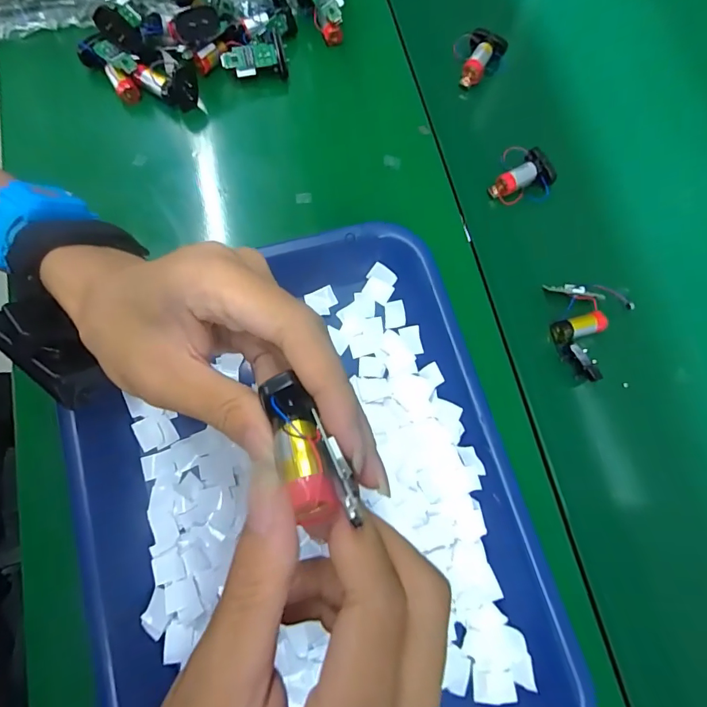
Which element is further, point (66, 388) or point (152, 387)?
point (66, 388)

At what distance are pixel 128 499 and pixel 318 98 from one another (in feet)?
1.66

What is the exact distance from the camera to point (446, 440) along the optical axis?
0.29m

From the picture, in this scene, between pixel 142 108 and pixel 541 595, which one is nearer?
pixel 541 595

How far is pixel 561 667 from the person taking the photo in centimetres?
25.1

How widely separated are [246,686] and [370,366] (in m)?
0.21

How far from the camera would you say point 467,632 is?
0.27 meters

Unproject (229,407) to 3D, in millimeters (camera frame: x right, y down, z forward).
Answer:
(-44, 19, 154)

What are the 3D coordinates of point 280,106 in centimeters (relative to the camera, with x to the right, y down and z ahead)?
(-9.5, -32.0, 55.5)

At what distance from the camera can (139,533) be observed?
10.49 inches

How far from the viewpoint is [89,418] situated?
0.28 m

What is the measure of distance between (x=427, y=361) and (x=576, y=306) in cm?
13.0

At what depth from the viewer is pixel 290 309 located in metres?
0.14

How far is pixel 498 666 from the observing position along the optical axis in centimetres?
27.0

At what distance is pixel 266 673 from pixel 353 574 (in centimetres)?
3.8

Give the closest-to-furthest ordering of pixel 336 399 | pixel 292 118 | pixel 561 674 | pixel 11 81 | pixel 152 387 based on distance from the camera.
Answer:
pixel 336 399 → pixel 152 387 → pixel 561 674 → pixel 11 81 → pixel 292 118

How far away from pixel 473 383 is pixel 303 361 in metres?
0.18

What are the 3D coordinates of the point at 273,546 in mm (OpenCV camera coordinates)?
(-22, 53, 119)

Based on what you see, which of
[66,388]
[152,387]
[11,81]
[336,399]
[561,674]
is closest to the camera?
[336,399]

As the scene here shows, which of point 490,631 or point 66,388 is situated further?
point 490,631

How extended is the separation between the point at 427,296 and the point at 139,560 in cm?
24.9

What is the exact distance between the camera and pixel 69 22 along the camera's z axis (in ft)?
1.17

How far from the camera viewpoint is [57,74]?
35.6 centimetres
